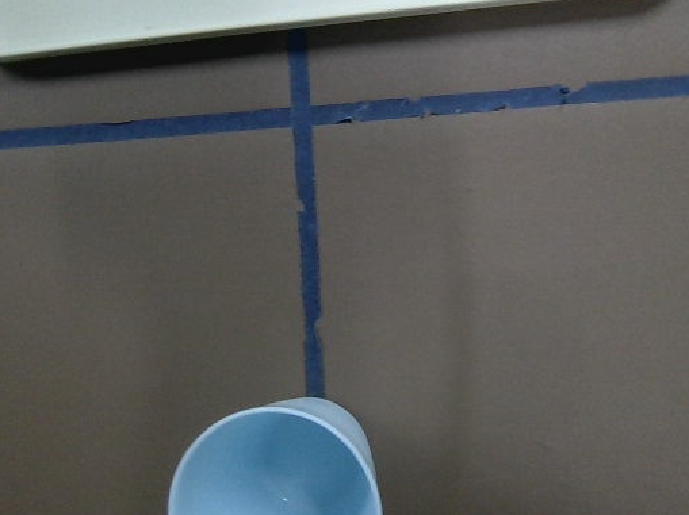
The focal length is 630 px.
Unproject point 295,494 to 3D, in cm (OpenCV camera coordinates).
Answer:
(-2.3, 11.3, 29.6)

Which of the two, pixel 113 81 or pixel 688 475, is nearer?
pixel 688 475

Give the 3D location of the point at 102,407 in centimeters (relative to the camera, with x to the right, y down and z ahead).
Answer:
(-12.2, 7.6, 31.7)

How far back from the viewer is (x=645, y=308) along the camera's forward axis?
0.947 ft

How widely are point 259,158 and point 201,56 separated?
6.1 centimetres

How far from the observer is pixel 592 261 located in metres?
0.292

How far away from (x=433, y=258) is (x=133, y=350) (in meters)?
0.157

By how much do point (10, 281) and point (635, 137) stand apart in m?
0.318

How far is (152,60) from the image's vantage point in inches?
12.66

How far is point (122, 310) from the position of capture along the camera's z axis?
1.043 ft

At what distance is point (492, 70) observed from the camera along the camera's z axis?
302 mm

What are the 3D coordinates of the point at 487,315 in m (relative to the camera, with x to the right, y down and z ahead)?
(0.068, 0.028, 0.297)

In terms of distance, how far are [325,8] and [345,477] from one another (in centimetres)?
22.7

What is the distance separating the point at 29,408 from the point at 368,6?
265 mm

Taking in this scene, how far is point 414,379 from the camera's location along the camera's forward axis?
11.78 inches

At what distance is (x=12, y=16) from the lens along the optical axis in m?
0.330

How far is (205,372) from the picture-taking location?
0.311 meters

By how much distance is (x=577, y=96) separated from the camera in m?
0.296

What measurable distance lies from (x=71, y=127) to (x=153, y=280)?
0.090 m

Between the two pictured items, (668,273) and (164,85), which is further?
(164,85)

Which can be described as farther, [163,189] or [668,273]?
[163,189]
